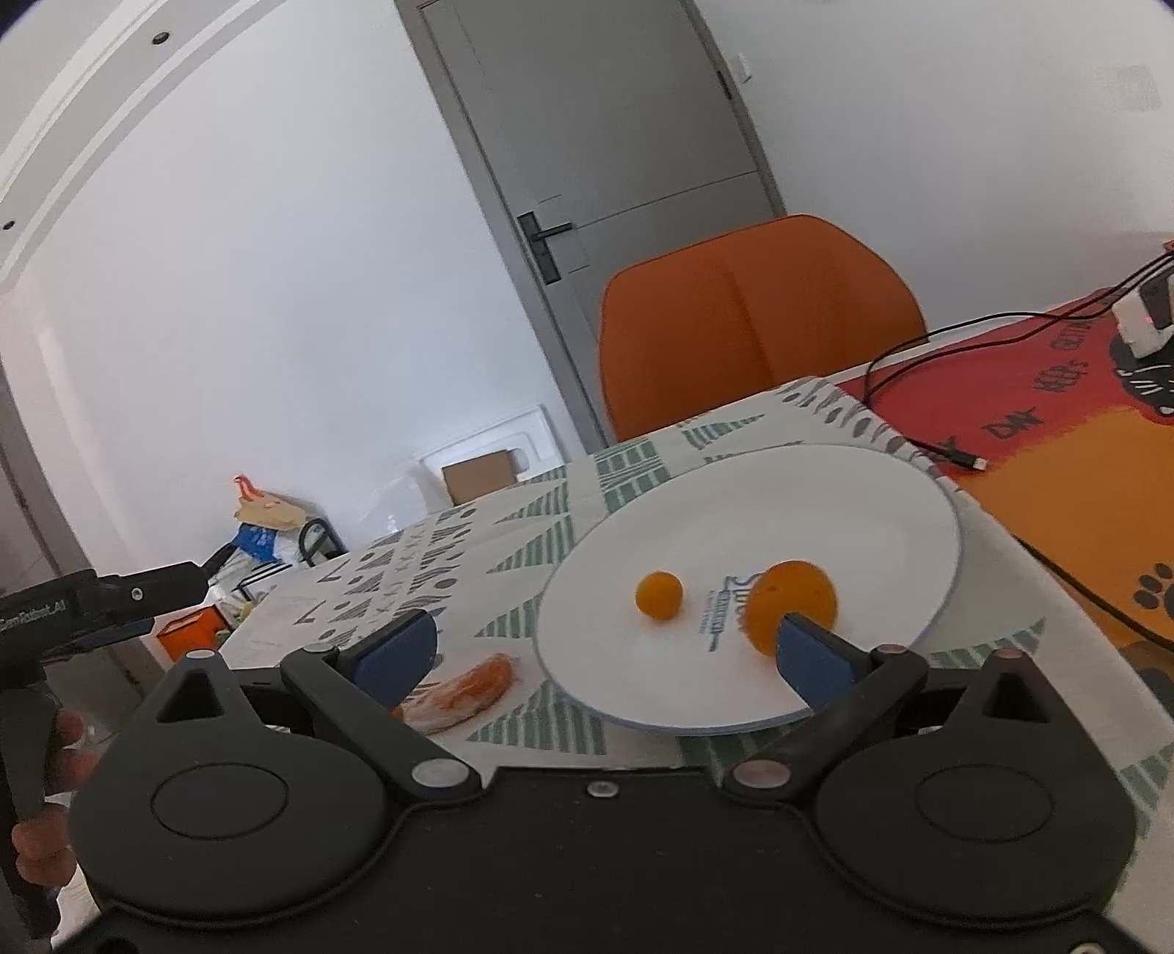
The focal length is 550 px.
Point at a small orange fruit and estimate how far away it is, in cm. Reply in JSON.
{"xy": [659, 595], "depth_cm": 27.3}
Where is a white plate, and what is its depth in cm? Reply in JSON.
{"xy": [844, 500], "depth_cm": 27.7}
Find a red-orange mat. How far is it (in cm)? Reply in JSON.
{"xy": [1065, 456], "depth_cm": 25.4}
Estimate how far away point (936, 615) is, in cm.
16.2
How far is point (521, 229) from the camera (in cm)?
153.6
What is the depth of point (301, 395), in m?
1.710
